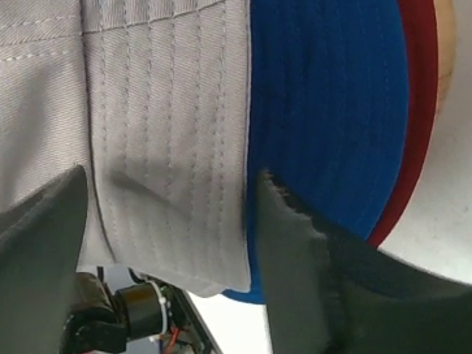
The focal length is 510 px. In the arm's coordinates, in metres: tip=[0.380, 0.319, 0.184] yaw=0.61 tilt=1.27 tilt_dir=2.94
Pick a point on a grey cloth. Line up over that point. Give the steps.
Grey cloth: pixel (33, 17)
Spot straight below the gripper: (180, 179)
Gap right in the picture: about -0.013 m
Gap up in the picture: about 0.047 m
Picture right, in the arm's axes = (cos(yaw), sin(yaw)) = (cos(0.61), sin(0.61)) = (0.820, 0.573)
Picture up, in the arm's axes = (-sin(yaw), cos(yaw)) = (-0.573, 0.820)
Move = gap right * picture right + gap up * picture up = -0.013 * (0.820, 0.573) + 0.047 * (-0.573, 0.820) = (-0.038, 0.031) m
Target = tip + move = (0.380, 0.319) + (-0.038, 0.031) = (0.342, 0.350) m
Length of the move = sqrt((-0.038)^2 + 0.031^2) = 0.049 m
Lined up to begin with (within 0.02 m)? 0.049 >= 0.02, so no
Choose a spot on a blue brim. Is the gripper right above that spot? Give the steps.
Blue brim: pixel (328, 119)
Spot straight below the gripper: (180, 179)
Gap right in the picture: about 0.003 m
Gap up in the picture: about 0.016 m
Picture right, in the arm's axes = (cos(yaw), sin(yaw)) = (cos(0.61), sin(0.61)) = (0.820, 0.573)
Picture up, in the arm's axes = (-sin(yaw), cos(yaw)) = (-0.573, 0.820)
Move = gap right * picture right + gap up * picture up = 0.003 * (0.820, 0.573) + 0.016 * (-0.573, 0.820) = (-0.007, 0.015) m
Target = tip + move = (0.380, 0.319) + (-0.007, 0.015) = (0.373, 0.334) m
Length of the move = sqrt((-0.007)^2 + 0.015^2) = 0.017 m
Lined up (within 0.02 m)? 0.017 < 0.02, so yes
